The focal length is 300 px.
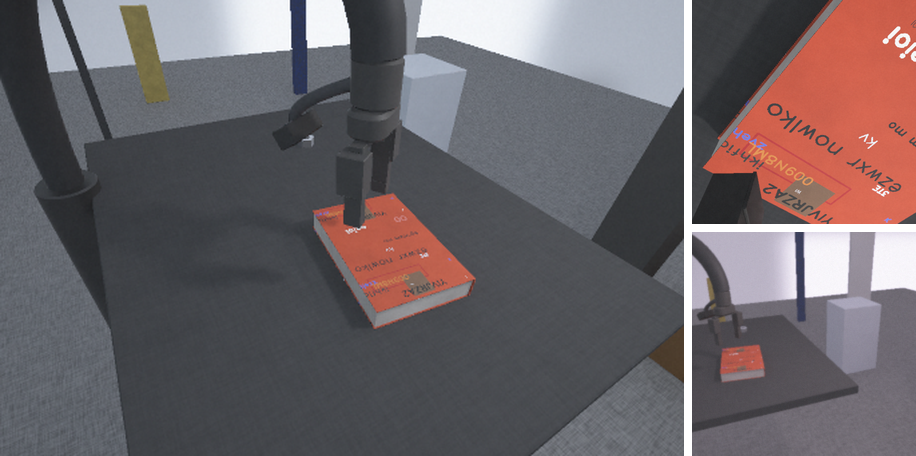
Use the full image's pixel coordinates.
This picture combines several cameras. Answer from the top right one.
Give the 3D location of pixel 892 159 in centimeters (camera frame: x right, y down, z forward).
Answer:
(5.6, 3.0, 18.3)

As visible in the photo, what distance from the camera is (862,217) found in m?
0.218

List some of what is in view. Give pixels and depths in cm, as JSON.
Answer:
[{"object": "book", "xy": [882, 108], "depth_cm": 16.3}]

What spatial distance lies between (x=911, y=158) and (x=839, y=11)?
10.2cm

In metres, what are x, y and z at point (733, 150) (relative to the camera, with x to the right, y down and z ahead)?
(-0.044, 0.024, 0.189)

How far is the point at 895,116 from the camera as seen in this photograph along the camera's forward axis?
16.5 centimetres

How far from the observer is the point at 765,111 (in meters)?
0.170

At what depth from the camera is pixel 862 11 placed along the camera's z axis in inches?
5.28

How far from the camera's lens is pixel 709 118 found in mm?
216

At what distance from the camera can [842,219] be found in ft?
0.724

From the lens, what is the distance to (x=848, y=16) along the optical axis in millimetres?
136

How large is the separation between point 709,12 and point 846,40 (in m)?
0.083

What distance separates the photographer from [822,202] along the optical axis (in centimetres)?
21.1
